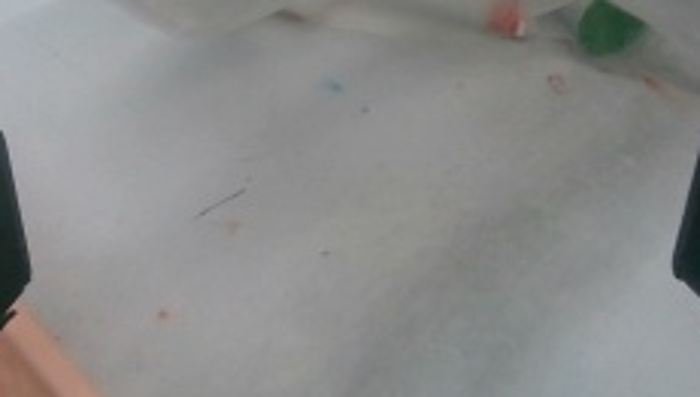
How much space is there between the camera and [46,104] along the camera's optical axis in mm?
287

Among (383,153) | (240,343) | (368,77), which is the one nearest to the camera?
(240,343)

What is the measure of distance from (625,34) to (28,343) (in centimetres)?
31.2

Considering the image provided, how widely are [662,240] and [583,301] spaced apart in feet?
0.149

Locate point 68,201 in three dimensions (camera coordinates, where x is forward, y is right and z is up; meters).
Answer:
(0.248, -0.109, -0.001)

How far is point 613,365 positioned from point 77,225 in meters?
0.192

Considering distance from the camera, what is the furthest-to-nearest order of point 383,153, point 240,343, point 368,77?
point 368,77 > point 383,153 > point 240,343

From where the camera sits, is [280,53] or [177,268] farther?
[280,53]

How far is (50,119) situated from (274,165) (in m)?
0.104

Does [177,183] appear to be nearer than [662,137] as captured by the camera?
Yes

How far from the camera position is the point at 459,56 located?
0.321 m

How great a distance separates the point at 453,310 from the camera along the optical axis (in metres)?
0.223

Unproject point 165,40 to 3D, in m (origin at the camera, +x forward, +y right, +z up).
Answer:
(0.317, -0.091, 0.077)

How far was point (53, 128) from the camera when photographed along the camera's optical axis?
277 millimetres

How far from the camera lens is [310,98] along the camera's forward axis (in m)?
0.295

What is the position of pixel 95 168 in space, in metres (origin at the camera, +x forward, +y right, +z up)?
(0.261, -0.103, 0.012)

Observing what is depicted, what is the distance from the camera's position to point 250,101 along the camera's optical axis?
29.2cm

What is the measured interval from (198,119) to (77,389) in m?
0.187

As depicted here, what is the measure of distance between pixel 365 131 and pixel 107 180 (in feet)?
0.352

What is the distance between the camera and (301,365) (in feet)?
0.677

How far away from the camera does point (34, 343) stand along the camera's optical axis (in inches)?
4.51

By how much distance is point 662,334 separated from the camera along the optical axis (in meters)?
0.221

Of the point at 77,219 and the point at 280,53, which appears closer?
the point at 77,219
